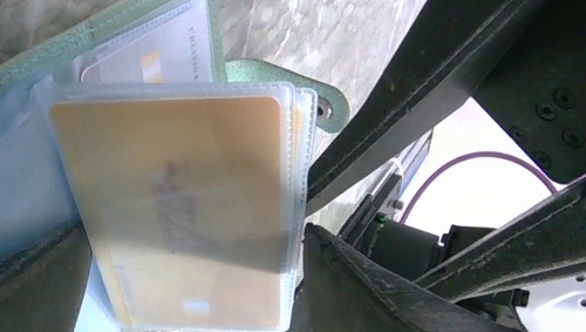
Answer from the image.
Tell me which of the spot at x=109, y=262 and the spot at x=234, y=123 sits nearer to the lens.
the spot at x=234, y=123
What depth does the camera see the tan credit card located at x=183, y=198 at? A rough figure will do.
0.13 m
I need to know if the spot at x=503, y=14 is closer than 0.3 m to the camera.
yes
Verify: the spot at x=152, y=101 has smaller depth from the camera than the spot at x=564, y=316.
yes
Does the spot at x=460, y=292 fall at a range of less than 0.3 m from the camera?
yes
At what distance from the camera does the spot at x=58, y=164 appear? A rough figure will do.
0.13 m
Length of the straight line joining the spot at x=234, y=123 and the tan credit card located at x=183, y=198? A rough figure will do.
0.03 m
